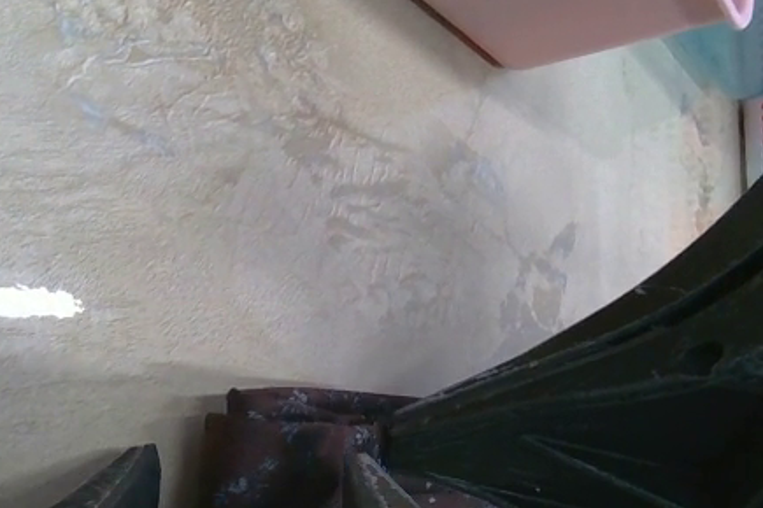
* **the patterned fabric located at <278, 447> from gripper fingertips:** 13 mm
